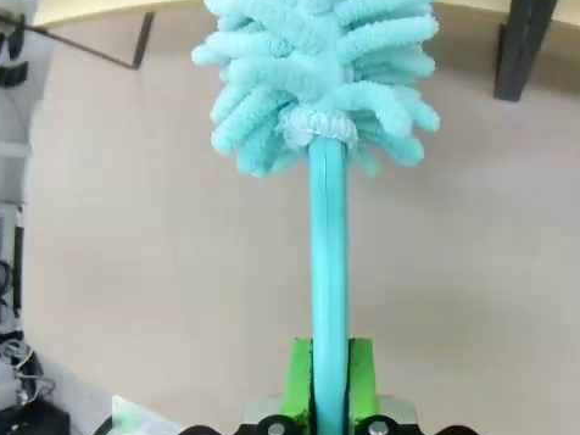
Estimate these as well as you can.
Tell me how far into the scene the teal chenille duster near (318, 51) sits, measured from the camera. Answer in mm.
~108 millimeters

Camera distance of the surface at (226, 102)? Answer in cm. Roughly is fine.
~12 centimeters

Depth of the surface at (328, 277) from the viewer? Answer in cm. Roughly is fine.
~11 centimeters

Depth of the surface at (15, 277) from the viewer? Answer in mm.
~1740 millimeters

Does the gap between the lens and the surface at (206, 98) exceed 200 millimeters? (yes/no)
yes

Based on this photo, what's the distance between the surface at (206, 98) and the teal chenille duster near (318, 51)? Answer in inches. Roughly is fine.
~14 inches

